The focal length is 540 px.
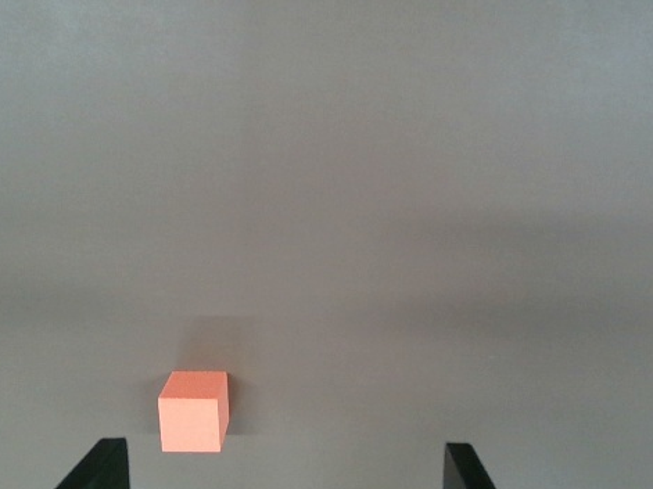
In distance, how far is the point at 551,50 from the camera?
20.01 inches

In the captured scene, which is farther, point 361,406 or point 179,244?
point 361,406

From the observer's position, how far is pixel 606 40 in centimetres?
50.7

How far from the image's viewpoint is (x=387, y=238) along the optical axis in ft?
1.81

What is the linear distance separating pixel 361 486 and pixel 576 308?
0.32 m

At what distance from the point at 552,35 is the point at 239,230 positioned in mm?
354

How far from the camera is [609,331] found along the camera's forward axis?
58.6 cm

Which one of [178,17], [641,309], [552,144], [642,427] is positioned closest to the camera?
[178,17]

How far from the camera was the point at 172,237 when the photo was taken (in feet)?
1.79

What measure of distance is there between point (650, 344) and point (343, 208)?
1.241 ft

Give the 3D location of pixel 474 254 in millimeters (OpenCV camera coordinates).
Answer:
(154, 10, 559)

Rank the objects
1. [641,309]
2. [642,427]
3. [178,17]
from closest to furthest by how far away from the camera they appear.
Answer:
[178,17] < [641,309] < [642,427]

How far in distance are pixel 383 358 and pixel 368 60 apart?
30.9 centimetres

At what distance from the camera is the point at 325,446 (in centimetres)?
61.5

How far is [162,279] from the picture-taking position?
557 mm

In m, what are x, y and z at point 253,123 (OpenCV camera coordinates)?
(-0.071, -0.116, 0.519)

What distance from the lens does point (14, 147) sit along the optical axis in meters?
0.52

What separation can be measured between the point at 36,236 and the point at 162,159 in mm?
154

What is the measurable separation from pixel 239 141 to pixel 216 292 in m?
0.16

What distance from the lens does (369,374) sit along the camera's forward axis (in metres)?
0.59

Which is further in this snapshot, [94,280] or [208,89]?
[94,280]

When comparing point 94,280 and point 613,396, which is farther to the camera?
point 613,396

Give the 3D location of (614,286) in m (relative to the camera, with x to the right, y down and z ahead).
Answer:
(0.310, 0.045, 0.572)
